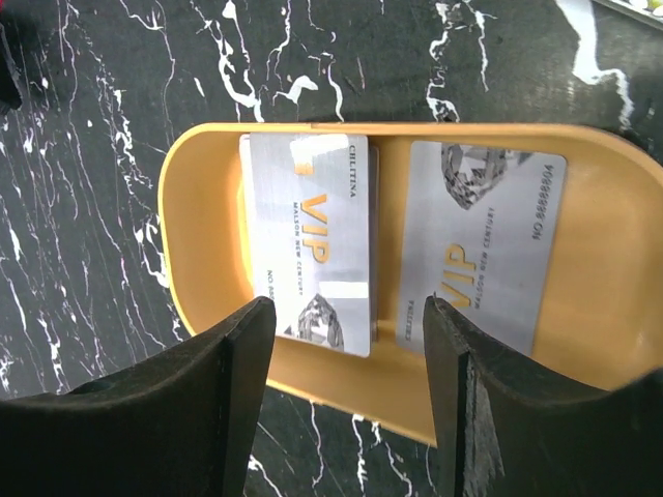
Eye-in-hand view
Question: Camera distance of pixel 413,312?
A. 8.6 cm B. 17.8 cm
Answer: B. 17.8 cm

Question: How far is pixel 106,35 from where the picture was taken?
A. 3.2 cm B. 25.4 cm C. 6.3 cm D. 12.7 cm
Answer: B. 25.4 cm

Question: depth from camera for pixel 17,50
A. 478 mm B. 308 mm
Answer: B. 308 mm

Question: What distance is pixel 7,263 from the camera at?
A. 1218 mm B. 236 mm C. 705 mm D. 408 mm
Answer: D. 408 mm

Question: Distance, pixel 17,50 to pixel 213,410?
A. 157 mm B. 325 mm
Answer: B. 325 mm

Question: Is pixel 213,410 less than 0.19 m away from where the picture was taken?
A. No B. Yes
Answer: B. Yes

